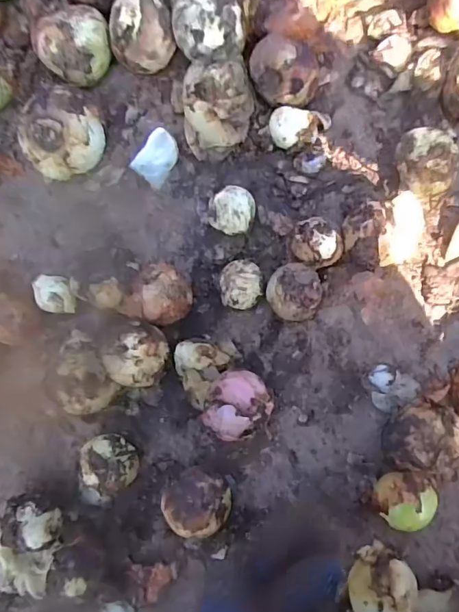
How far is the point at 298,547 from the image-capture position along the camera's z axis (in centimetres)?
30.9

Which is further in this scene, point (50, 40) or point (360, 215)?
point (50, 40)

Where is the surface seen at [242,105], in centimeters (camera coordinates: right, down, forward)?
(1.5, -19.6, 48.7)

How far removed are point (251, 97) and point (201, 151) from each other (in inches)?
2.95

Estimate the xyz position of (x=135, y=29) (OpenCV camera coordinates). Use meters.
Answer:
(-0.090, -0.267, 0.499)

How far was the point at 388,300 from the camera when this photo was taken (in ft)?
1.506

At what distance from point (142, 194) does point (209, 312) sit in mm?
150

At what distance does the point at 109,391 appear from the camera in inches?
18.40

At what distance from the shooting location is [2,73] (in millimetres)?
534

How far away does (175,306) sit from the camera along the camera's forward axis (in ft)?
1.504

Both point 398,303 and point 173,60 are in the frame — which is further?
point 173,60

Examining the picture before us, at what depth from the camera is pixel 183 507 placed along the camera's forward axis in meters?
0.420

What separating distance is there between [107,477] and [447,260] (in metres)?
0.393

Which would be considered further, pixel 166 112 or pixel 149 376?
pixel 166 112

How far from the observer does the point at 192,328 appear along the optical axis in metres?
0.494

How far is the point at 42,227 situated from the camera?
0.546 m

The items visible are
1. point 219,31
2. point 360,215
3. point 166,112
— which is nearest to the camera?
point 360,215

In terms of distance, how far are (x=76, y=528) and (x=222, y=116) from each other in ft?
1.473

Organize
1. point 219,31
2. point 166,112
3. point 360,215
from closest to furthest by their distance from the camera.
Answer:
point 360,215 < point 219,31 < point 166,112

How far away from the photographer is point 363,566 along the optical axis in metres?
0.387

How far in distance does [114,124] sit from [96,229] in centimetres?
11.4

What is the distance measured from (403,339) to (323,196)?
169mm

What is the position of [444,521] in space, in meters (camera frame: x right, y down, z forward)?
(0.210, 0.210, 0.415)
